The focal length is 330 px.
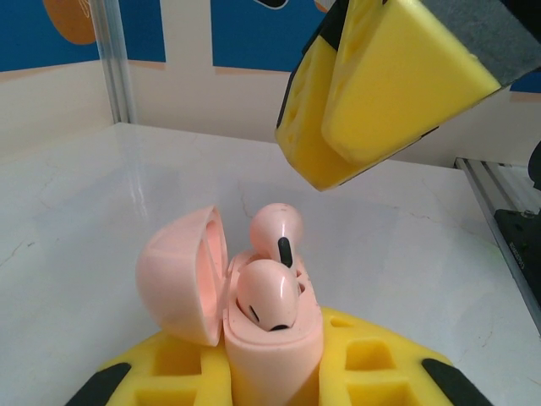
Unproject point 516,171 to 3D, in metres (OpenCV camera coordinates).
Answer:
(0.421, -0.051, 0.565)

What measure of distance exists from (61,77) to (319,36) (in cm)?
67.2

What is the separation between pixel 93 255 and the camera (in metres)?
0.34

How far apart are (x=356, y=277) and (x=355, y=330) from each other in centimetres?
25.7

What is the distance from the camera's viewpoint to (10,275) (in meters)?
0.30

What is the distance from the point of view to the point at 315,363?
6.4cm

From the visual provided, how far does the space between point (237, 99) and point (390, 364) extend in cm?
68.0

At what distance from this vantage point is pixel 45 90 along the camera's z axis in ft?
1.98

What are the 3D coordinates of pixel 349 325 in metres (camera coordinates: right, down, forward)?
(0.018, 0.029, 0.077)

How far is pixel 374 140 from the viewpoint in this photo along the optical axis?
0.278 ft

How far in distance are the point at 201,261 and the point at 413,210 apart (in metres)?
0.42

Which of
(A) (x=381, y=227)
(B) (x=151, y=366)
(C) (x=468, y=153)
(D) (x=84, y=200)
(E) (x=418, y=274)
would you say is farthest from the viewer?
(C) (x=468, y=153)

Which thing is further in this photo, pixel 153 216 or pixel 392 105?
pixel 153 216

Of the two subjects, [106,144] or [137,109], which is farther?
[137,109]

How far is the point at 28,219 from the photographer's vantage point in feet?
1.27

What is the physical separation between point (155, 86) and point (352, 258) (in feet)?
2.00

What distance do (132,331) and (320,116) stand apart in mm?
230

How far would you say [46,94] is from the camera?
0.61 meters

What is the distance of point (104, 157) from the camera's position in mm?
560

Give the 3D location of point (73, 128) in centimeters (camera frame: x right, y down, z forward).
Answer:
(-40.4, -14.9, 67.2)

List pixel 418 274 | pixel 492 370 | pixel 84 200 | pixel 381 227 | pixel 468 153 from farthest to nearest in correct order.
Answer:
1. pixel 468 153
2. pixel 84 200
3. pixel 381 227
4. pixel 418 274
5. pixel 492 370

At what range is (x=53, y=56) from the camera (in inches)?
23.90

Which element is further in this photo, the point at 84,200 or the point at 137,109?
the point at 137,109
